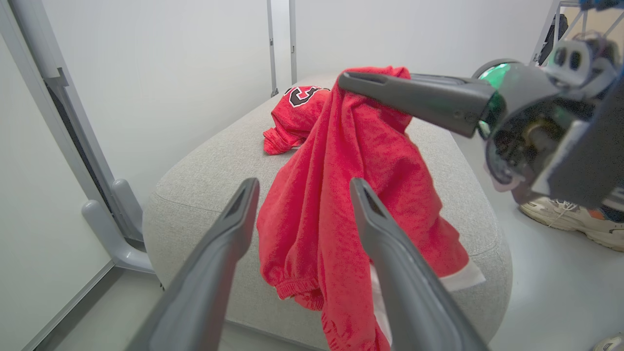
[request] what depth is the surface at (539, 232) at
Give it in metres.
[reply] About 0.698 metres.
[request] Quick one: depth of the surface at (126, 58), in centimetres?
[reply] About 54.6 centimetres.
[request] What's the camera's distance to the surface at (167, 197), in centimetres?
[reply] About 36.1 centimetres.
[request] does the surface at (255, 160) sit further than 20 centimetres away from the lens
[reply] Yes.
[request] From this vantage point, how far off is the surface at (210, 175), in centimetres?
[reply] About 37.2 centimetres.
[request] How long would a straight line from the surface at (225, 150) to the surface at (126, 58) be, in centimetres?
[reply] About 37.4 centimetres.
